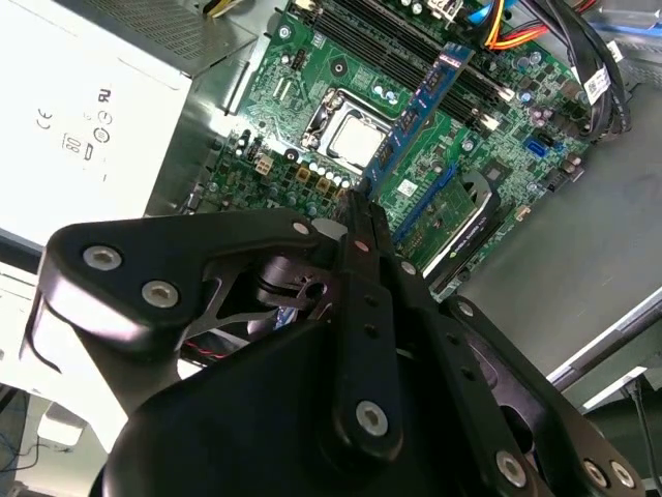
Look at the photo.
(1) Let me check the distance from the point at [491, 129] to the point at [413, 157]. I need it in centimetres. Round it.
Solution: 6 centimetres
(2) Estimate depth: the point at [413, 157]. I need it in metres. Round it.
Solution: 0.32 metres
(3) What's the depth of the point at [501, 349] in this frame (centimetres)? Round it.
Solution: 11 centimetres
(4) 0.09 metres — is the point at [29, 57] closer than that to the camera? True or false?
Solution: false
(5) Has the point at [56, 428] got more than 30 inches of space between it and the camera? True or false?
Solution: false
